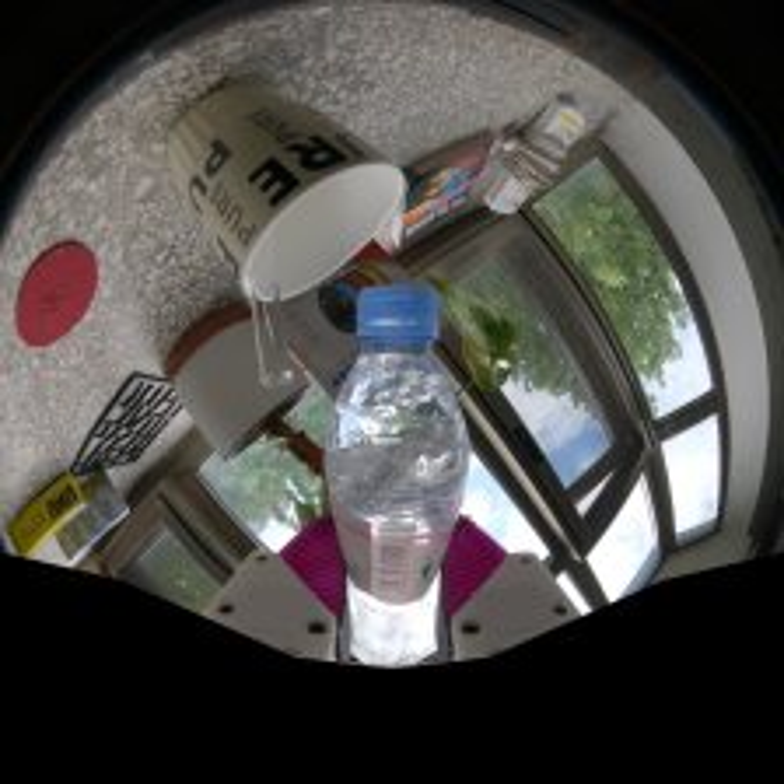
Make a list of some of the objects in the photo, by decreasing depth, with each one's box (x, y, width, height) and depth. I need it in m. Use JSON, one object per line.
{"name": "green plant", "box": [424, 273, 98, 119], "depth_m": 0.441}
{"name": "colorful box", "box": [284, 242, 126, 157], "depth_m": 0.413}

